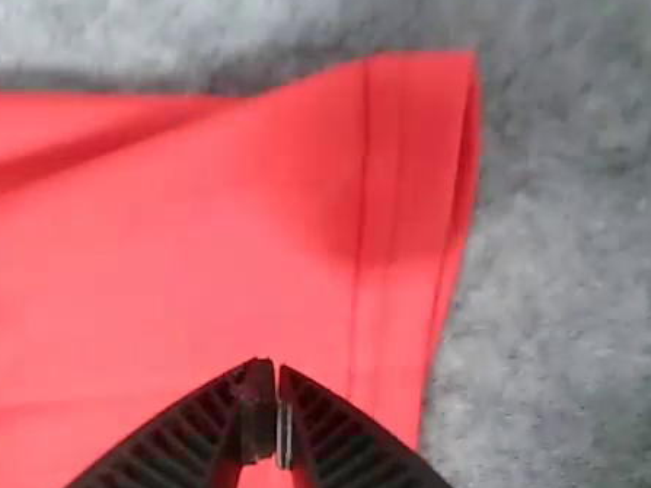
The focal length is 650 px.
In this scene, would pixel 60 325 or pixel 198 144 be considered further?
pixel 60 325

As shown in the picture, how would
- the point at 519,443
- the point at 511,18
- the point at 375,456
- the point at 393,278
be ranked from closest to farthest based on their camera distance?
the point at 375,456
the point at 511,18
the point at 393,278
the point at 519,443

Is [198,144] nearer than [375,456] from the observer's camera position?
No

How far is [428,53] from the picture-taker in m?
0.129

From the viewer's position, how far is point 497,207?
0.143 metres

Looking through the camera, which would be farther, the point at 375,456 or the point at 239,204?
the point at 239,204

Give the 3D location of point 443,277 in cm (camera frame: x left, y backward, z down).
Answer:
(-2.7, -14.9, 0.8)

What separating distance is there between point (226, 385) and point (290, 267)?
0.121 feet

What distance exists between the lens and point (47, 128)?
0.135m

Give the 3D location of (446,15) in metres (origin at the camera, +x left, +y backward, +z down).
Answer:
(-0.023, -0.126, -0.043)

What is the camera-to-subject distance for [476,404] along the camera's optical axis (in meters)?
0.168

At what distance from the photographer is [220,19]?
0.127 meters

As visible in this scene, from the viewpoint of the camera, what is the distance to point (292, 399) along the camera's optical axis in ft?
0.394

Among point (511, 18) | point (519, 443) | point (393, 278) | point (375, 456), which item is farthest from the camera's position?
point (519, 443)

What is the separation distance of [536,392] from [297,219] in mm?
77

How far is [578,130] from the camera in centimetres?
13.5

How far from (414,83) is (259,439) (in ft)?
0.244

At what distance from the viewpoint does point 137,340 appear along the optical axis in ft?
0.526

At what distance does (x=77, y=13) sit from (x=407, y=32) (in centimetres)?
6.3

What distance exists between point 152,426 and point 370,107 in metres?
0.074

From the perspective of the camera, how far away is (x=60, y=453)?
0.178 m

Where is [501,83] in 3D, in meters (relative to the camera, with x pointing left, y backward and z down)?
(-0.035, -0.131, -0.031)

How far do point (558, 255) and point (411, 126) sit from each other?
46mm
